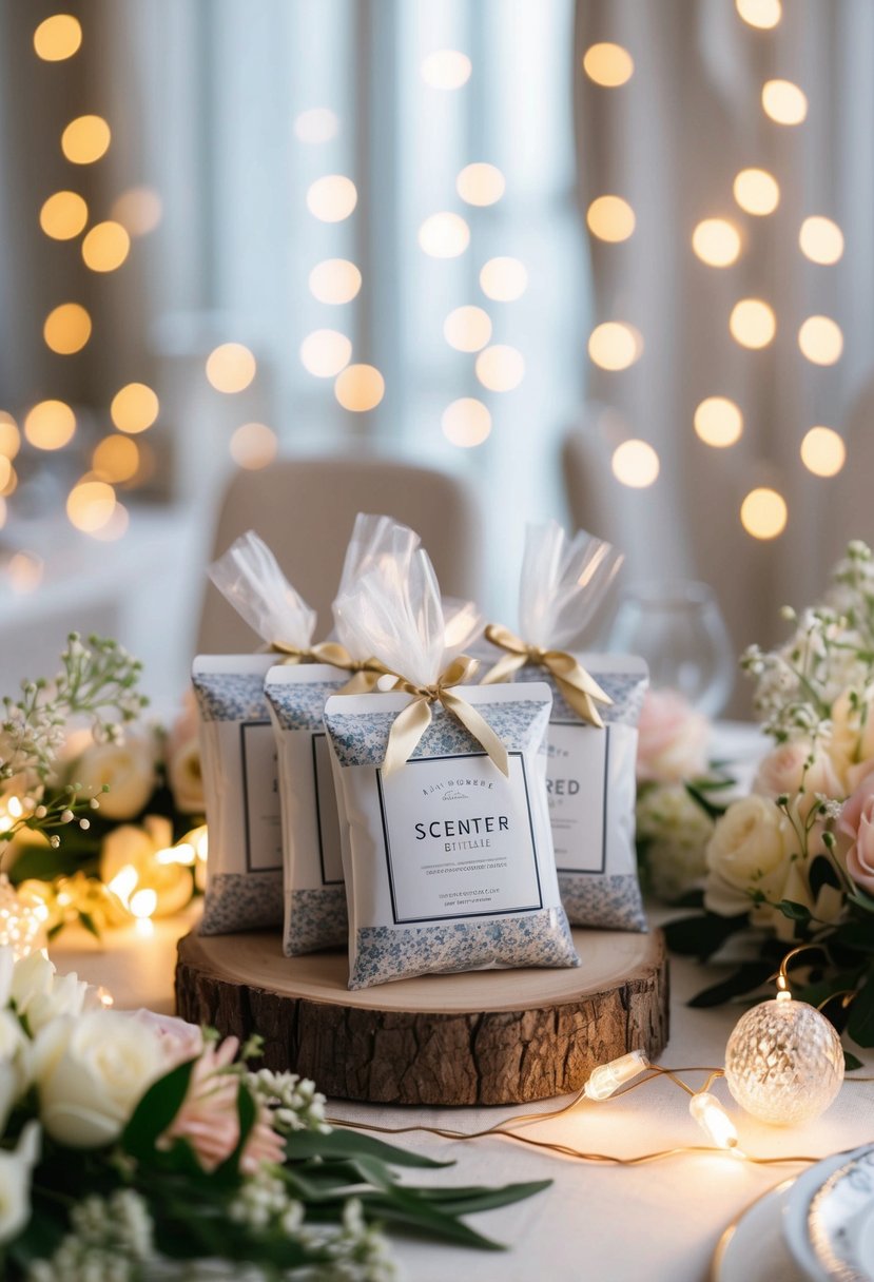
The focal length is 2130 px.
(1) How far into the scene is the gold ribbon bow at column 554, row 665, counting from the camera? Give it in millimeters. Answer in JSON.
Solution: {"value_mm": 1170}
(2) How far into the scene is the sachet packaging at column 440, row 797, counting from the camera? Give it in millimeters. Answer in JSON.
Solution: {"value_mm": 1077}
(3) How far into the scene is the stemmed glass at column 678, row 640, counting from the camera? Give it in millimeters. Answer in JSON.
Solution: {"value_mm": 1442}
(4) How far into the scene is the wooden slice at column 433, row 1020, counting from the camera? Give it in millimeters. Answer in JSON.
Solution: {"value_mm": 1043}
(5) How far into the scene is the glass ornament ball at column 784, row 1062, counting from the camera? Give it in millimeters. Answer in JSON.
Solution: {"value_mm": 996}
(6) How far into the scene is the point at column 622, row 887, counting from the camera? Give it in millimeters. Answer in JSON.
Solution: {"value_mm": 1161}
